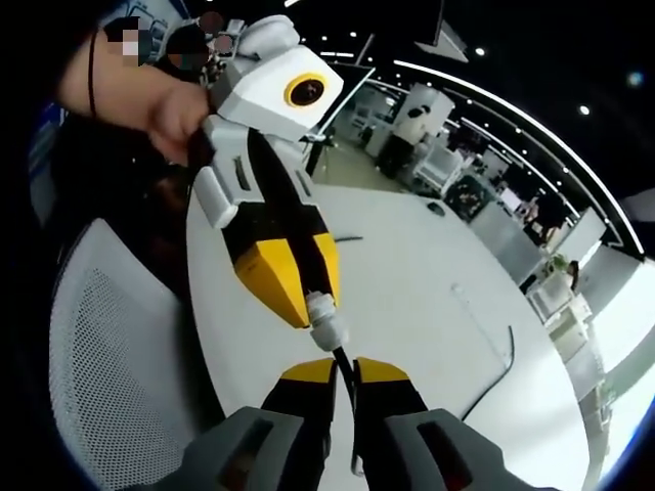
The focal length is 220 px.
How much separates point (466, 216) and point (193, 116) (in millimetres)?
2882

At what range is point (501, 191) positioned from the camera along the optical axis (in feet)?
8.82

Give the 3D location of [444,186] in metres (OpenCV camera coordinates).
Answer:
(1.396, -0.884, 2.485)

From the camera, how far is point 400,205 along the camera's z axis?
793mm

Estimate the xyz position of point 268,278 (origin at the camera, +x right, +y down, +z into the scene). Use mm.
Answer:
(-31, 11, 95)

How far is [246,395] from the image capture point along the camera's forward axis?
207 mm

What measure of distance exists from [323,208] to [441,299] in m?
0.38

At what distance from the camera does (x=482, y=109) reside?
3178 mm

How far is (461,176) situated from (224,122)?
3.03 m

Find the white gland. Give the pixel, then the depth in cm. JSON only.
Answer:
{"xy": [323, 315], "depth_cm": 10.9}

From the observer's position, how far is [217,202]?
89 mm

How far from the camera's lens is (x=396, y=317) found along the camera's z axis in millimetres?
390

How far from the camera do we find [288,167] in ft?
0.46

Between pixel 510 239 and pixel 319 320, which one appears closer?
pixel 319 320

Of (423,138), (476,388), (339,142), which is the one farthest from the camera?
(339,142)

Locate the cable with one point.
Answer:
[349, 383]

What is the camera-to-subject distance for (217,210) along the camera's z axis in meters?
0.09

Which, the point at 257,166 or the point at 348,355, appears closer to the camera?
the point at 257,166

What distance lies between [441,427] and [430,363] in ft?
1.18
